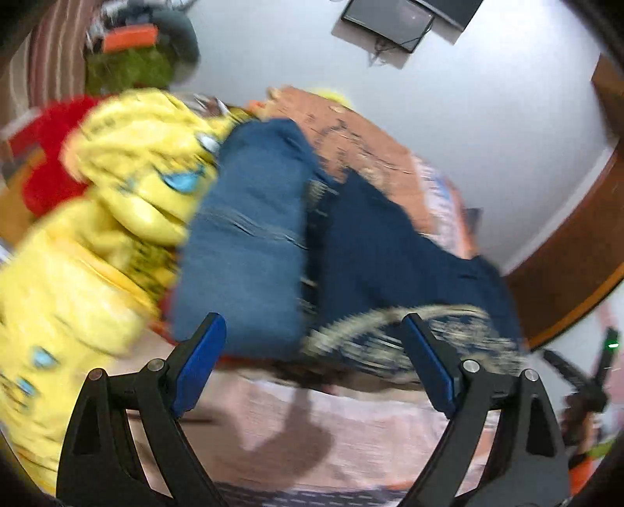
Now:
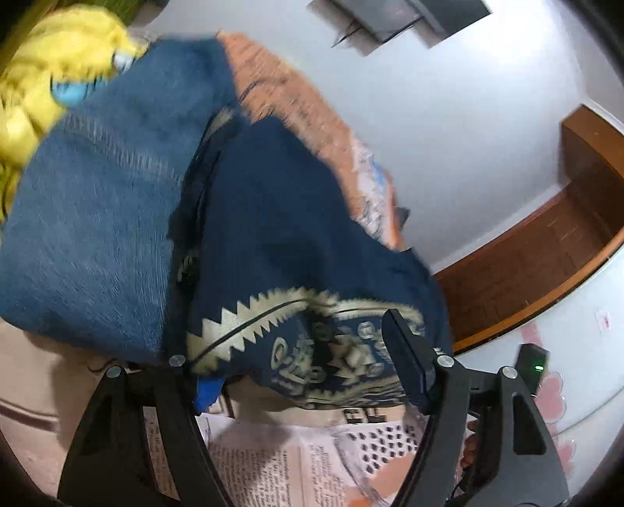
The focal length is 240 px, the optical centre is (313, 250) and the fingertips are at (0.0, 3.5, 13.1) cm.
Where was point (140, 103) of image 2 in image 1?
[257, 190]
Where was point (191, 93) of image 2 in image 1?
[289, 172]
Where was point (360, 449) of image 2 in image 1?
[438, 420]
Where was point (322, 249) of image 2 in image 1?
[402, 272]
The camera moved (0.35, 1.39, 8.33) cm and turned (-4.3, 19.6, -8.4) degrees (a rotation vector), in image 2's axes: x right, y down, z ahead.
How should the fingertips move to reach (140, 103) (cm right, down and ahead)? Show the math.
In image 1: (257, 190)
Lens distortion: too large to triangulate
Estimated depth ≈ 11.1 cm
Right of the camera ≈ -12.1 cm
Down from the camera ≈ -10.3 cm
From the fingertips = (right, down, depth) - fingertips = (-12.1, -10.3, 11.1) - (0.0, 3.5, 13.1) = (-12.1, -13.8, -2.0) cm
Between the fingers? no
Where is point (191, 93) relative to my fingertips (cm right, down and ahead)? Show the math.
In image 1: (289, 172)
Lens distortion: too large to triangulate
Estimated depth ≈ 14.5 cm
Right of the camera ≈ -9.9 cm
Down from the camera ≈ -12.8 cm
From the fingertips = (right, down, depth) - fingertips = (-9.9, -12.8, 14.5) - (0.0, 3.5, 13.1) = (-9.9, -16.3, 1.4) cm
Between the fingers? no
